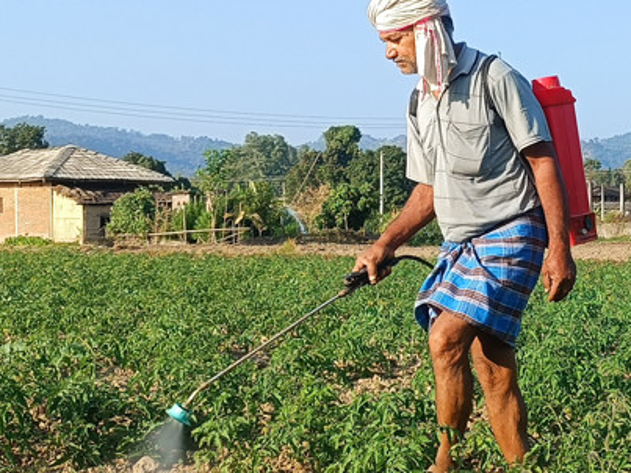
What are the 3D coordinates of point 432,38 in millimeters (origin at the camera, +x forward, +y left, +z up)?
(3927, -436, 734)

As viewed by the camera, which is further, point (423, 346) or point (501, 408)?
point (423, 346)

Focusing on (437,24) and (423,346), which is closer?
(437,24)

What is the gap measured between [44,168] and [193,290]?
1043 inches

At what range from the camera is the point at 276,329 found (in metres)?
9.84

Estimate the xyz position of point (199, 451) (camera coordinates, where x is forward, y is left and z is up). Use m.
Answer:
(4.65, 0.48, -0.92)

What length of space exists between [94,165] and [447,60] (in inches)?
1581

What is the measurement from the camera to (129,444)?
5.04m

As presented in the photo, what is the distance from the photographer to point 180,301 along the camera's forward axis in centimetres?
1314

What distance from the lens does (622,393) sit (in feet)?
16.6

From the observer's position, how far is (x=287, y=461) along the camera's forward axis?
4.82 m

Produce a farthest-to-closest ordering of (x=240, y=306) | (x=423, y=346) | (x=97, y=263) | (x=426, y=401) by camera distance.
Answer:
(x=97, y=263) → (x=240, y=306) → (x=423, y=346) → (x=426, y=401)

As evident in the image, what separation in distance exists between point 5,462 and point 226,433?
92cm

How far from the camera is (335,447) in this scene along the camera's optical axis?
4.39 meters

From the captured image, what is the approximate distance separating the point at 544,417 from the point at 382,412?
2.46ft

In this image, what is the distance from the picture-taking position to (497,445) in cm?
402

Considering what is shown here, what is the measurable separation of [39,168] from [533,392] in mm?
37277

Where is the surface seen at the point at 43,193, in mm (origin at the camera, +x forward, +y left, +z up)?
(40074, 9727, 1558)

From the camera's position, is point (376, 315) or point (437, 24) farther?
point (376, 315)

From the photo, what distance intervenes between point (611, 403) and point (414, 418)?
89 cm

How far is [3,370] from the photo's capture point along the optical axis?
20.6 feet

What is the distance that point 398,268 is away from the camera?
20150mm

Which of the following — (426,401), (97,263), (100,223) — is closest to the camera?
(426,401)
